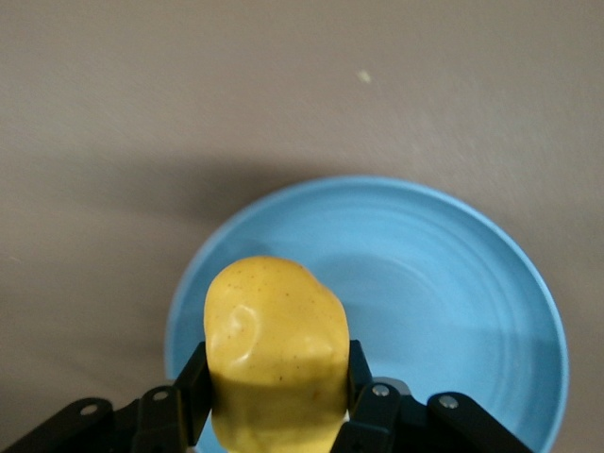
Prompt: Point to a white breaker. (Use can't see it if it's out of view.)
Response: can't see it

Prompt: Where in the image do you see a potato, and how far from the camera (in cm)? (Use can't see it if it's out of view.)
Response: (x=274, y=349), 12.3 centimetres

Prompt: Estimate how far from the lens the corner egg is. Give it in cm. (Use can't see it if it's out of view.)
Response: can't see it

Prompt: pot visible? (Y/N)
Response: N

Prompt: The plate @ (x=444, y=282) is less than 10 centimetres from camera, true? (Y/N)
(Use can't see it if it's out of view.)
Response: N

